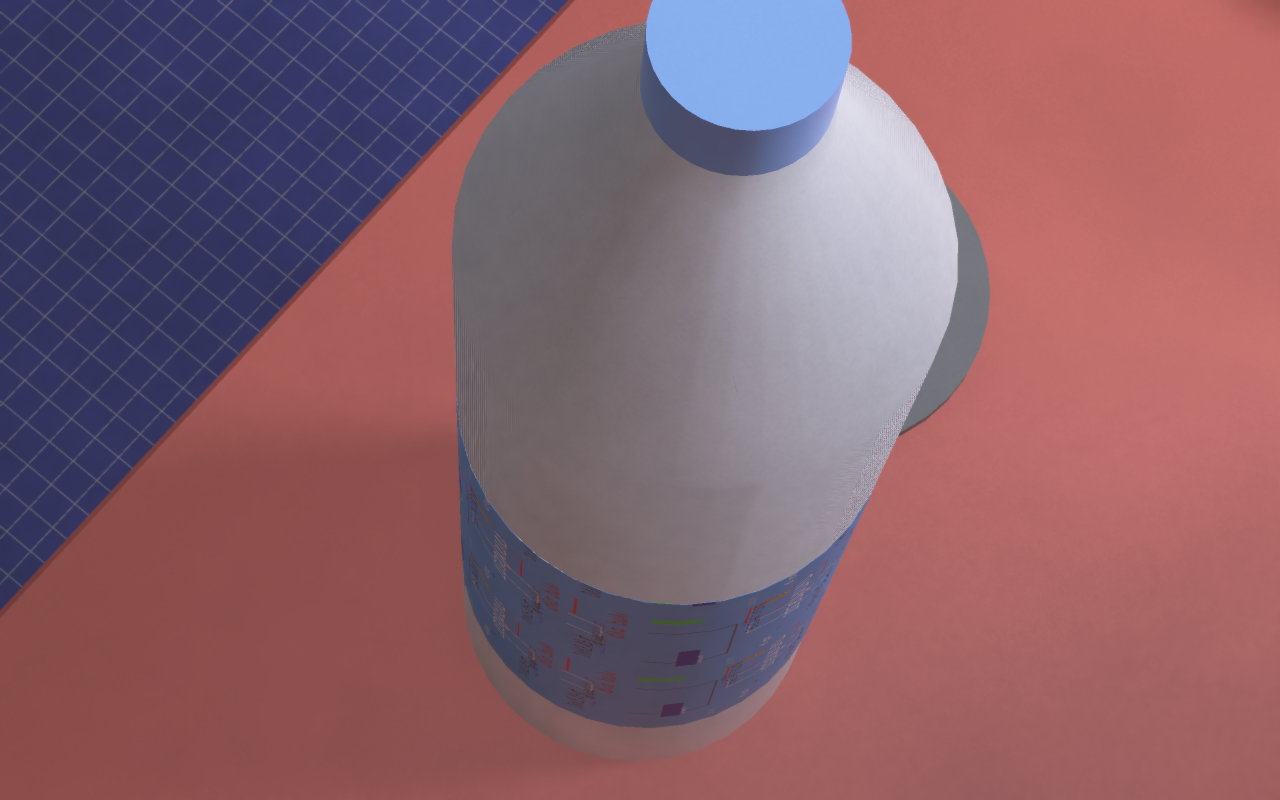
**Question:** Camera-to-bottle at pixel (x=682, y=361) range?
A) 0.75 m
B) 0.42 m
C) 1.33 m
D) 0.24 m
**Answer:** B) 0.42 m

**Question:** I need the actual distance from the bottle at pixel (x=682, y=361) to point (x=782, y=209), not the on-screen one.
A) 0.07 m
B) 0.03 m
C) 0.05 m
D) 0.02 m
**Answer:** B) 0.03 m

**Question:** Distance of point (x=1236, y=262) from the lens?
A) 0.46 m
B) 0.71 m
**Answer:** B) 0.71 m

